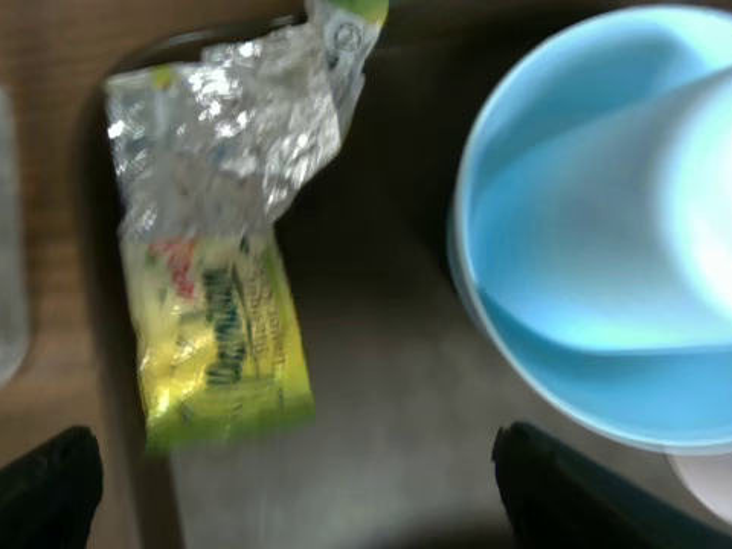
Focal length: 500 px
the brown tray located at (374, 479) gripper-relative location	Right: 0.029 m, down: 0.071 m, forward: 0.056 m.
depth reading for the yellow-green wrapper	0.168 m.
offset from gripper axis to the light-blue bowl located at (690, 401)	Right: 0.113 m, down: 0.021 m.
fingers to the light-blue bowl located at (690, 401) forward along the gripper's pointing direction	0.039 m.
